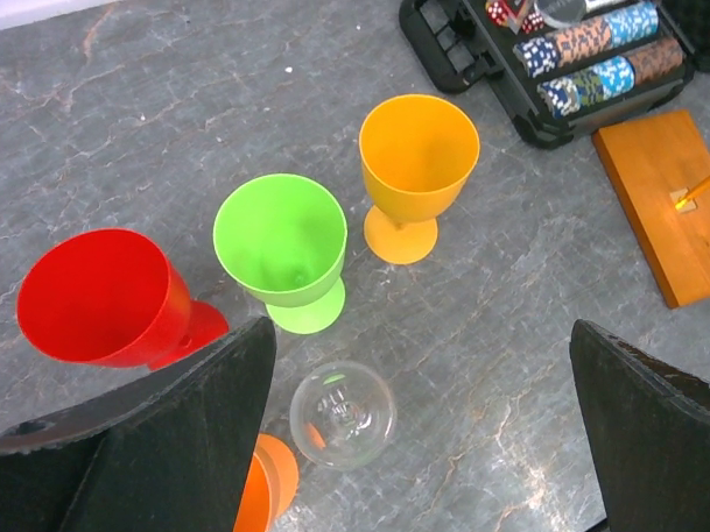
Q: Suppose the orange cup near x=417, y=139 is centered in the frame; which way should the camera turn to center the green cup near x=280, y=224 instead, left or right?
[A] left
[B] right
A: A
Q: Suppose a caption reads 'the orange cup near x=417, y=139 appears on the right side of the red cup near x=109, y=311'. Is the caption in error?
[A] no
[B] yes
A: A
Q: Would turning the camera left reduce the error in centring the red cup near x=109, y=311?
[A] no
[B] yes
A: B
